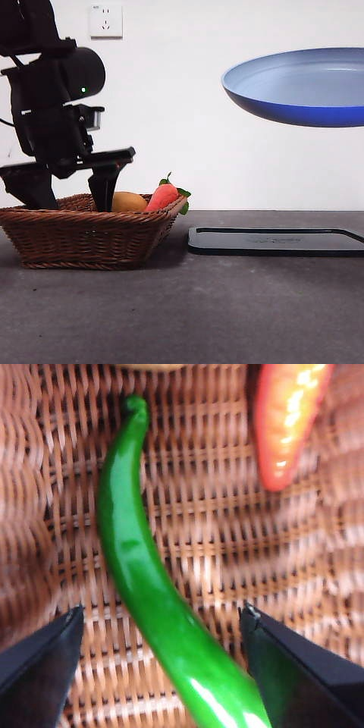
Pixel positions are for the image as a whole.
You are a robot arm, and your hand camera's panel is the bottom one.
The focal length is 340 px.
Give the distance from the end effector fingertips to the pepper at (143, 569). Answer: 19 mm
